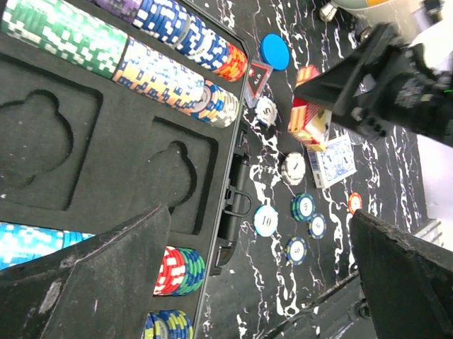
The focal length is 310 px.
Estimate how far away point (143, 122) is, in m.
0.247
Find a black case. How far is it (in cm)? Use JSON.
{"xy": [135, 158], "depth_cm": 24.1}
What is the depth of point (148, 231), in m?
0.117
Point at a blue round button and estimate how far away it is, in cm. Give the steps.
Location: (274, 49)
Endpoints: (263, 40), (287, 64)
Span in pixels = √((287 − 263)² + (64 − 40)²) = 34 px
True span ≈ 4.9 cm
Depth = focal length × true span ÷ span in pixels = 310 × 4.9 ÷ 34 = 44.7 cm
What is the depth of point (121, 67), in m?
0.226
